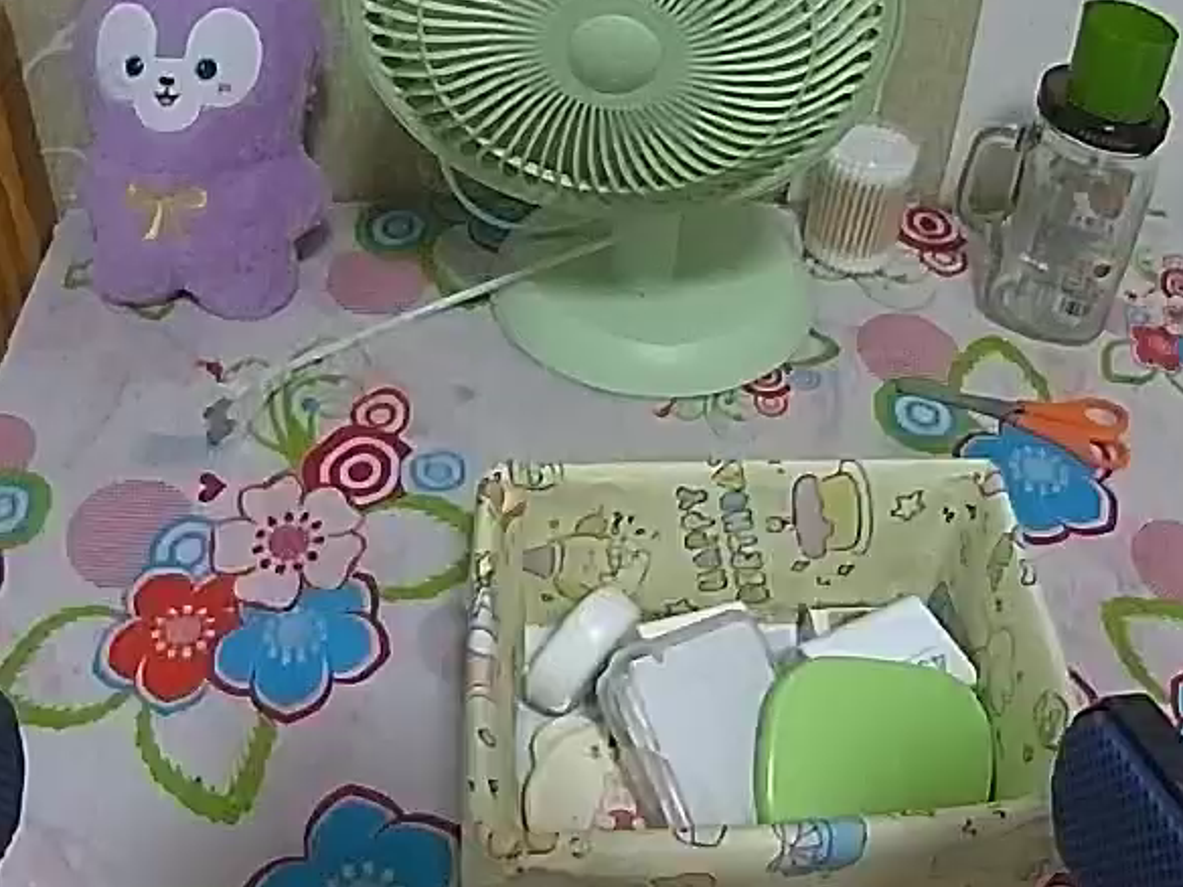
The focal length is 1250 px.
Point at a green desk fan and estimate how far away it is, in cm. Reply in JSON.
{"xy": [618, 49], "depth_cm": 45.5}
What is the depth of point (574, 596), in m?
0.489
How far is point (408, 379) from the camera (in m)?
0.634
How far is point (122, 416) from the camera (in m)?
0.607
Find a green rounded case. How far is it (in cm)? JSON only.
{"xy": [872, 738], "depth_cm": 39.9}
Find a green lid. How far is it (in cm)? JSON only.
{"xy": [1123, 61], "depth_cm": 55.8}
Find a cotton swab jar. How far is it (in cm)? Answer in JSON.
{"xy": [865, 201], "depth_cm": 67.6}
